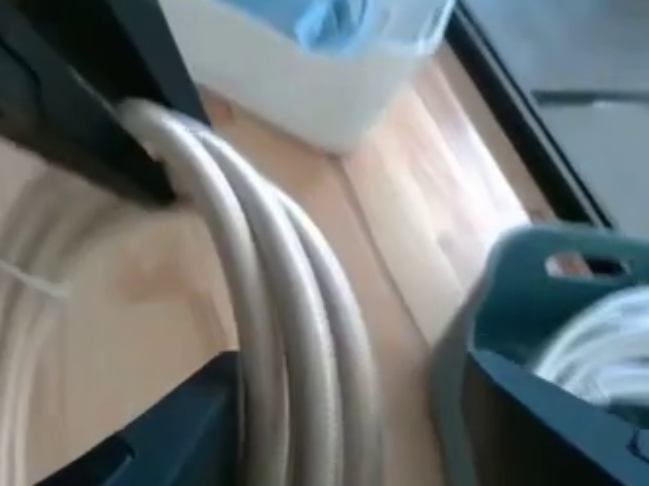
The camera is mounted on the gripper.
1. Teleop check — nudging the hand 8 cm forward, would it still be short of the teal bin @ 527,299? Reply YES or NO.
YES.
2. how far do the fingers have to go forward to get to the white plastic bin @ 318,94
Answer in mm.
231
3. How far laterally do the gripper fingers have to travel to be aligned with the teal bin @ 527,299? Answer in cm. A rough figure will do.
9 to the right
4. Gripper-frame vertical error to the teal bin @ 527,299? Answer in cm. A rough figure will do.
5 down
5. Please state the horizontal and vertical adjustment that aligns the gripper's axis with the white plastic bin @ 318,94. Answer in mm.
6 to the left / 30 up
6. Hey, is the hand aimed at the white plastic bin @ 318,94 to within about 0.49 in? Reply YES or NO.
NO.
